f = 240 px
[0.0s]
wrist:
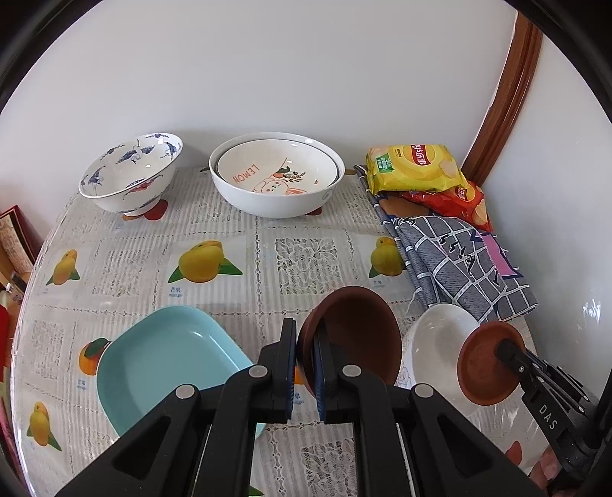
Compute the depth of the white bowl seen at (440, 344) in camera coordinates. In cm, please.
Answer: 22.6
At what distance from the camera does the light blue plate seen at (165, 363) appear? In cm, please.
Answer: 18.0
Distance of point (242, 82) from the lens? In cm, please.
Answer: 29.5
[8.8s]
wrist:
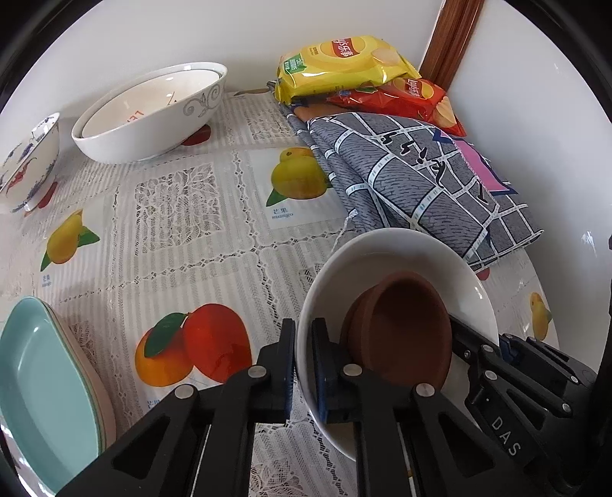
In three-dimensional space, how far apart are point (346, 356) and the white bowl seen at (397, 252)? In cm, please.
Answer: 6.8
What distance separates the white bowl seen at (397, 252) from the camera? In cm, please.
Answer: 12.5
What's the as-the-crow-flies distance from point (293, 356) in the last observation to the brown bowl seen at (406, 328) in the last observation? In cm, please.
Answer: 7.1
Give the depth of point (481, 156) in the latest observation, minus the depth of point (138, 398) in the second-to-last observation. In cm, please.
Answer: 6.9
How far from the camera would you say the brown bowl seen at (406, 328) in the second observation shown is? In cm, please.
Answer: 12.2
